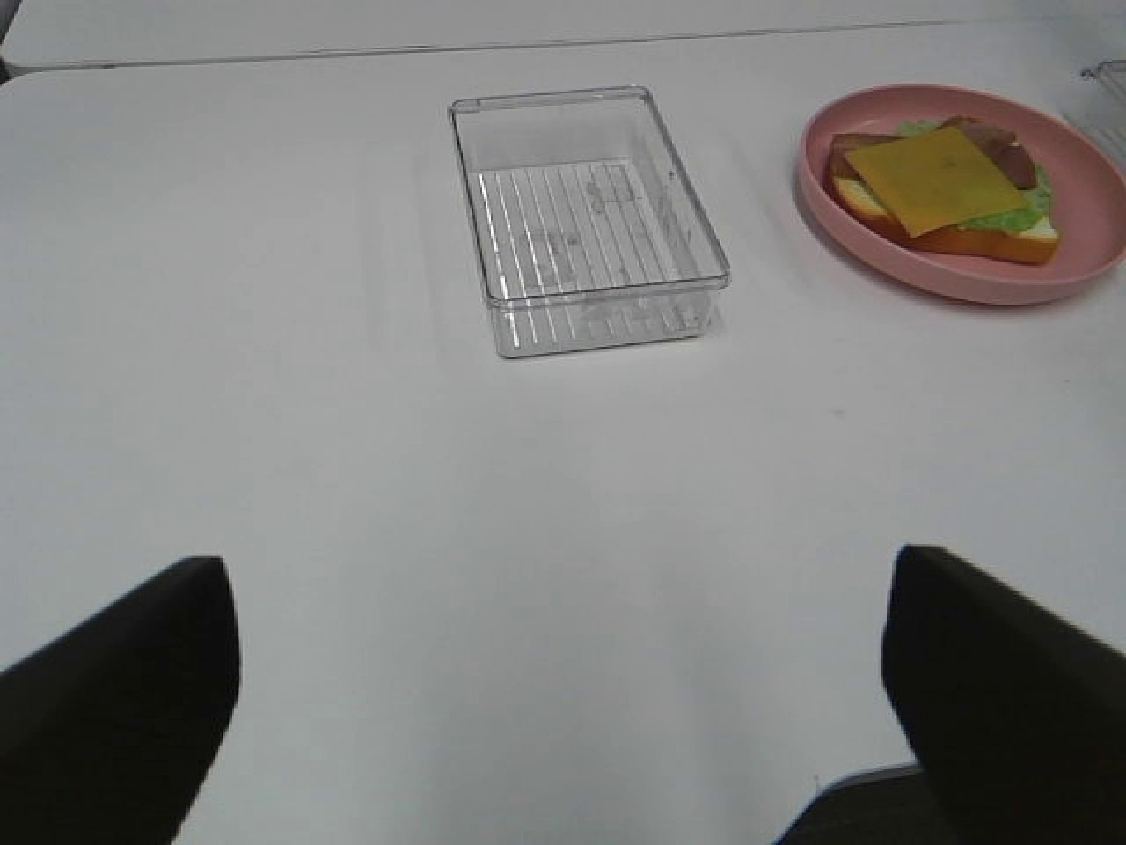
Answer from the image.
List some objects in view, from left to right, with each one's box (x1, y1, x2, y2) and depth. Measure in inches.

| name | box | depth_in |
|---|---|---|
| pink plate | [799, 84, 1126, 305] | 22.5 |
| bread slice | [827, 155, 1061, 264] | 21.0 |
| brown meat slice | [829, 132, 899, 180] | 23.0 |
| cheese slice | [844, 127, 1026, 238] | 21.9 |
| green lettuce | [896, 120, 1052, 234] | 21.4 |
| brown meat slice | [941, 116, 1017, 165] | 23.0 |
| brown meat slice | [994, 144, 1036, 190] | 22.5 |

